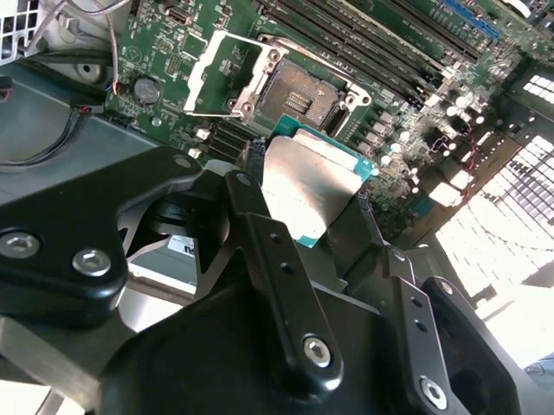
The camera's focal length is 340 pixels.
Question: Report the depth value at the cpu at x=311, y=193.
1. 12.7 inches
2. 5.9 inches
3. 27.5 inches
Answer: 2

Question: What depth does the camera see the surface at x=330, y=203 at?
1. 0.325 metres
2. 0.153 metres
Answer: 2

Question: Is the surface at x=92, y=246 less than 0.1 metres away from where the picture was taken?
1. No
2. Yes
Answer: 2

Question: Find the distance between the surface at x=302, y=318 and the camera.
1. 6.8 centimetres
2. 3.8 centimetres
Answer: 1

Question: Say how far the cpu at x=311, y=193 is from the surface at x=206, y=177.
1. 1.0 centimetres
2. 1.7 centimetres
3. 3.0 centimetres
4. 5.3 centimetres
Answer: 4

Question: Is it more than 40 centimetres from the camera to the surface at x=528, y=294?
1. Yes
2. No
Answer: 2

